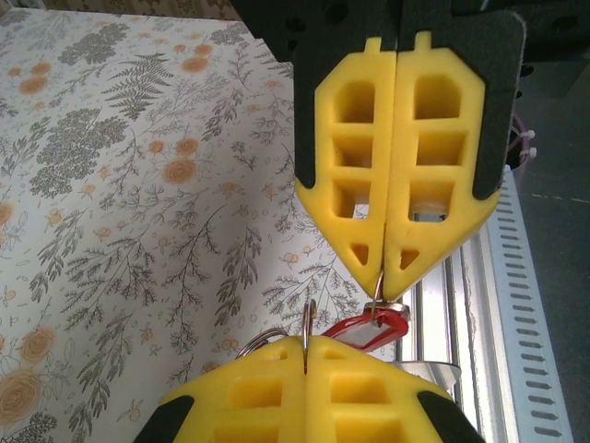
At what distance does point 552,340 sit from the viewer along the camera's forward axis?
31.0 centimetres

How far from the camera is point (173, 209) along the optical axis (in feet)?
1.30

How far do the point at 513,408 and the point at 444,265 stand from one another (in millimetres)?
129

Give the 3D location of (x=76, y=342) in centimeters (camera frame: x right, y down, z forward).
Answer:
(-19.8, 10.7, 31.6)

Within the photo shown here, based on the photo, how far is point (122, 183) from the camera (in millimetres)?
419

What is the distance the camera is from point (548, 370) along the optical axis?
29.6cm

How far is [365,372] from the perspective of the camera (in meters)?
0.07

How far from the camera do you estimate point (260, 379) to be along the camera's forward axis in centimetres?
7.2

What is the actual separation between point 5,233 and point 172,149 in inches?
7.87

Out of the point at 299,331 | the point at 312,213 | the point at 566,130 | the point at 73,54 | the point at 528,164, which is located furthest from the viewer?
the point at 73,54

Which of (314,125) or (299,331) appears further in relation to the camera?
(299,331)

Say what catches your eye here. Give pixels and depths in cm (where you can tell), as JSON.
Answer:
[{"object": "keyring", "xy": [310, 318]}, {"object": "aluminium rail", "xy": [489, 277], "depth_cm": 34.3}]

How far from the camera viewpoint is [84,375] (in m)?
0.30

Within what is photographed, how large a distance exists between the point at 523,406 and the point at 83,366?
364 millimetres

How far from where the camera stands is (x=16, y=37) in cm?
60.1

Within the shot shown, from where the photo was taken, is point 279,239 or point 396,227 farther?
point 279,239

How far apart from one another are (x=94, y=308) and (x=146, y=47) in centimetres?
44.1

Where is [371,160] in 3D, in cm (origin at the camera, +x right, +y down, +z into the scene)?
(2.0, -1.7, 9.7)
